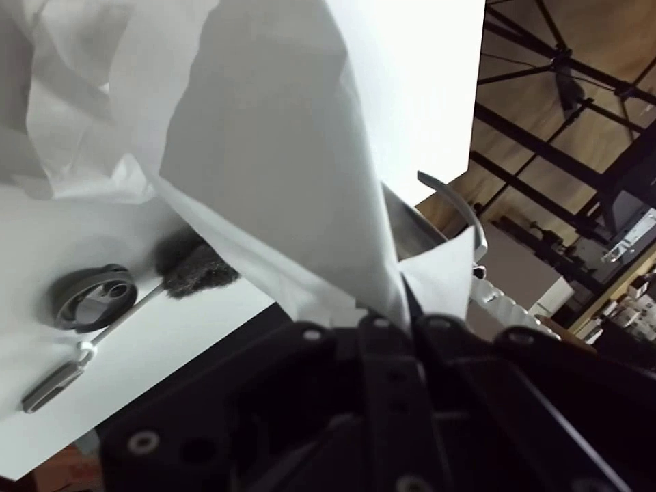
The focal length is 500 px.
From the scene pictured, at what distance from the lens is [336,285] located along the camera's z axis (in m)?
0.150

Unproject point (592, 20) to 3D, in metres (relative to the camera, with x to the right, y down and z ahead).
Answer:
(1.161, -0.997, 2.314)

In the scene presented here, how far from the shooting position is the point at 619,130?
3.210m

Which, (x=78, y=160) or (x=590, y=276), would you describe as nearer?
(x=78, y=160)

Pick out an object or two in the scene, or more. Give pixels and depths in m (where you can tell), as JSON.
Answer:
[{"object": "paper towel", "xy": [277, 143]}, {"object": "grey ring", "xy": [96, 298]}, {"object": "small dark brush", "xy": [200, 270], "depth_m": 0.538}]

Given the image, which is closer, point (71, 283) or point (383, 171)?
point (71, 283)

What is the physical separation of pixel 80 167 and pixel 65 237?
0.131 meters

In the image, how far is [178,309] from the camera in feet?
2.050

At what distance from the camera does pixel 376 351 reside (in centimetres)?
11.4

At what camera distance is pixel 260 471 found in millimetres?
104

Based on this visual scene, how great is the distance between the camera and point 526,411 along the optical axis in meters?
0.092

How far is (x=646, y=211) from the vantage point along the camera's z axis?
156.4 cm

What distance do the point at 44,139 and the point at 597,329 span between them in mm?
2990

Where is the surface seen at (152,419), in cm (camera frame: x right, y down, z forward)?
(-3.2, 3.2, 8.9)

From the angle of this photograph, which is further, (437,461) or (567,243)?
(567,243)

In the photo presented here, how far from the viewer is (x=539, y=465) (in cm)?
7.6

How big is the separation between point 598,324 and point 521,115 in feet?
3.907

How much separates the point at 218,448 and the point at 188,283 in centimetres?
47.2
